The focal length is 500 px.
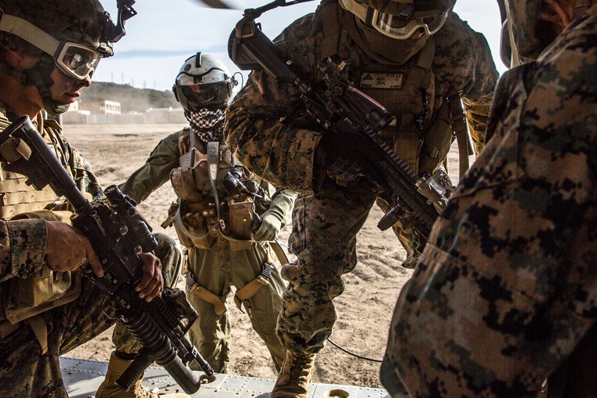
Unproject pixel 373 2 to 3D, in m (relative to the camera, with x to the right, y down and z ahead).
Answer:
(0.33, -0.88, 2.24)

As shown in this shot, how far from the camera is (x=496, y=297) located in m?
0.81

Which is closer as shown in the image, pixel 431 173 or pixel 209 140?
pixel 431 173

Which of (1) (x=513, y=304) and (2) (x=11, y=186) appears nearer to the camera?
(1) (x=513, y=304)

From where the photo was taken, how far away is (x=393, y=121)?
2.45 metres

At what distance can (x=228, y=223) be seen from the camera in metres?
3.53

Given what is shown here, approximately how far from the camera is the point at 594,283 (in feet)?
2.65

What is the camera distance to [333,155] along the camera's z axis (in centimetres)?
233

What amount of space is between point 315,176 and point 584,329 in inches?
65.7

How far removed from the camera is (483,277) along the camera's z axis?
2.71 feet

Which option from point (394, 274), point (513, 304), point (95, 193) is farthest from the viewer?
point (394, 274)

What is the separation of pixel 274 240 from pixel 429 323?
2889 millimetres

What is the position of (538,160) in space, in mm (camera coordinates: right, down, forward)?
(381, -62, 807)

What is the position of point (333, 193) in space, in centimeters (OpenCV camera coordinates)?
(17, -3, 253)

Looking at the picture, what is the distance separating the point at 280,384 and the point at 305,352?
0.19 meters

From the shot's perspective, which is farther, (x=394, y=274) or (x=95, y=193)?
(x=394, y=274)

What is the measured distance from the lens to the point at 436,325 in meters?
0.86

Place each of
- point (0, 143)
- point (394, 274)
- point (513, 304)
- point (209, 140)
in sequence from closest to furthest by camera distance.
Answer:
point (513, 304), point (0, 143), point (209, 140), point (394, 274)

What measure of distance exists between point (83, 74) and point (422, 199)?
1537 mm

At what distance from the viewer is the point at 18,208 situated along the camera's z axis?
189 cm

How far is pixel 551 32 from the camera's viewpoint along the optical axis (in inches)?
43.0

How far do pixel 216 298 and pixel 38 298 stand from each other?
6.13 ft

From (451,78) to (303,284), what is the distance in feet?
4.23
